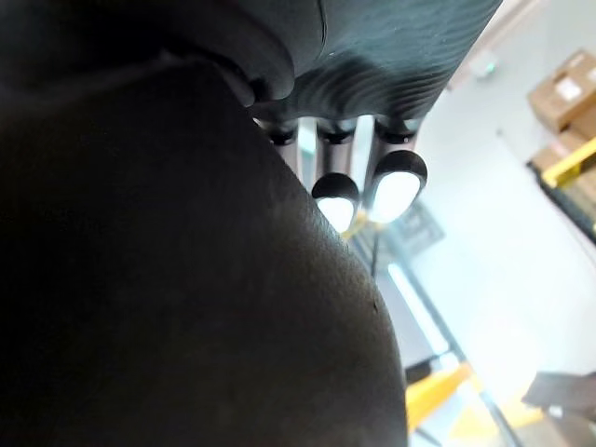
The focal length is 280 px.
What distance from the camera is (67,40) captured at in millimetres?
41

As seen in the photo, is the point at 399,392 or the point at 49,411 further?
the point at 399,392

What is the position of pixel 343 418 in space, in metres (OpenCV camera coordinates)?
(0.011, 0.038, 0.058)

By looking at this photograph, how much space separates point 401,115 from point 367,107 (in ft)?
0.05

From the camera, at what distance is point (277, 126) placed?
107mm

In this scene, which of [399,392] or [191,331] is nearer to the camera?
[191,331]

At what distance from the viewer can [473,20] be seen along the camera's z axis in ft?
0.25

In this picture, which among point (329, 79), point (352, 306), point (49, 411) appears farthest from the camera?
point (329, 79)

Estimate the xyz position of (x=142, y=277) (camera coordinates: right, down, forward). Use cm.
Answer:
(-2.2, 0.6, 4.1)

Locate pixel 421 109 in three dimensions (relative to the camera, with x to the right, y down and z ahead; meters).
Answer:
(0.051, -0.050, 0.111)

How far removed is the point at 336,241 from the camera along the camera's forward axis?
0.237ft

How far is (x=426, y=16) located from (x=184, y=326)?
0.293ft

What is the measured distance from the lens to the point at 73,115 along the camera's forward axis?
4.4 cm

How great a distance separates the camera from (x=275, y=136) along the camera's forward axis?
0.12 metres

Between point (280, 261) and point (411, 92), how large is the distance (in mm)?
84

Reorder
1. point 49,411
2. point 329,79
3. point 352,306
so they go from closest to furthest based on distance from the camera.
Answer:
point 49,411, point 352,306, point 329,79

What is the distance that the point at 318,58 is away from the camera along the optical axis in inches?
2.91

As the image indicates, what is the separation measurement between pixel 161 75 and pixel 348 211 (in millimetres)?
99

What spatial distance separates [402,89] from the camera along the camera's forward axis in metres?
0.10

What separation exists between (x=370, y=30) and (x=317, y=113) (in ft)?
0.12

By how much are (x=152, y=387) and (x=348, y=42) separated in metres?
0.09

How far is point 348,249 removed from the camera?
0.08 m

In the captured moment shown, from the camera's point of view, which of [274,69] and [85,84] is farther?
[274,69]
